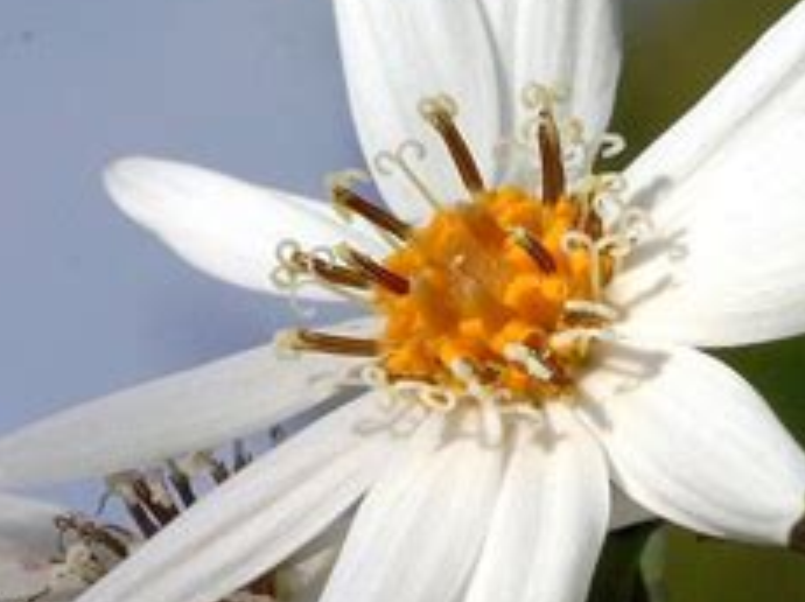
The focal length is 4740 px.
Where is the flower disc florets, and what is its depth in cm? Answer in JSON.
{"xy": [481, 274], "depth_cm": 19.7}
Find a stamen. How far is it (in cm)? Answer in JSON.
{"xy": [551, 152], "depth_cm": 20.0}
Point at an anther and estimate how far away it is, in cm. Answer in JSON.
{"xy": [453, 141], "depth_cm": 20.1}
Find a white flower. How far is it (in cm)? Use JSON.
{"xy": [544, 278], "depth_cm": 19.5}
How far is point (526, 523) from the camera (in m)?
0.177
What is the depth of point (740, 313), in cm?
18.2
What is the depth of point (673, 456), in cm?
17.5
